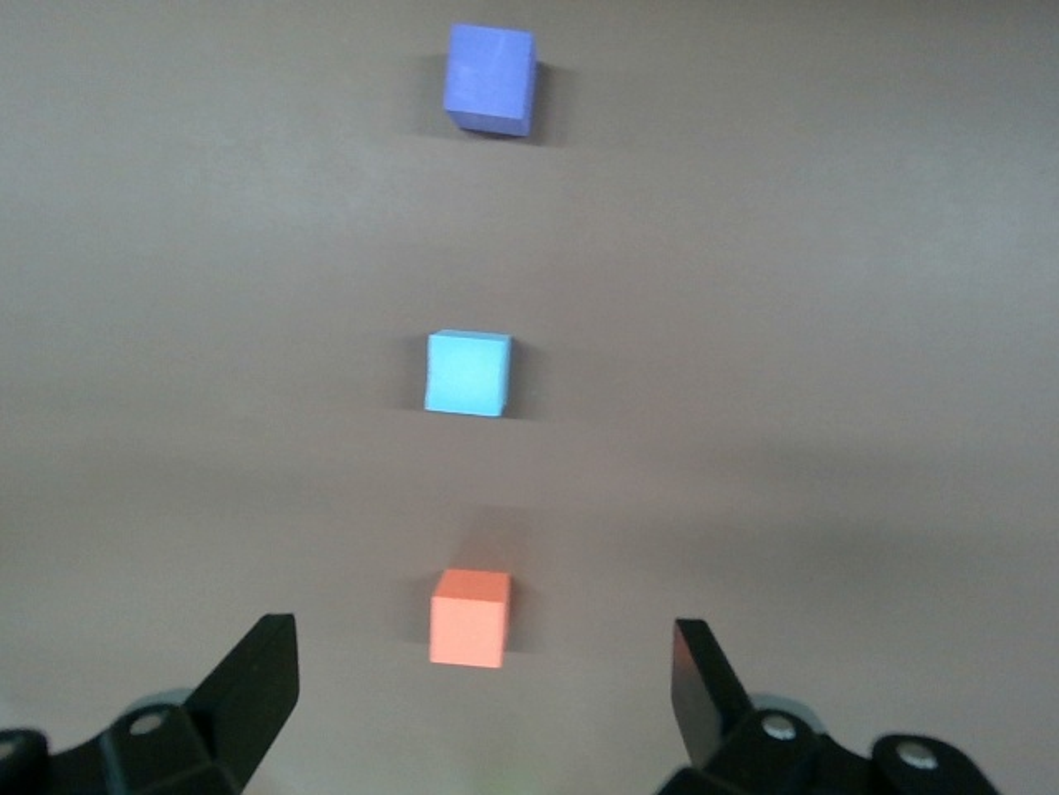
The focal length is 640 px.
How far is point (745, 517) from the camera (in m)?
0.585
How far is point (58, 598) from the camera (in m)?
0.638
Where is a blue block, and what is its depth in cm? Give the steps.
Location: (490, 78)
Edge pixels: (448, 75), (533, 84)
Span in the image = √((533 - 448)² + (84 - 75)²) = 85 px
Real span ≈ 6.4 cm
Depth = focal length · real span / span in the image = 640 · 6.4 / 85 = 48.2 cm
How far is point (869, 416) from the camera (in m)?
0.561
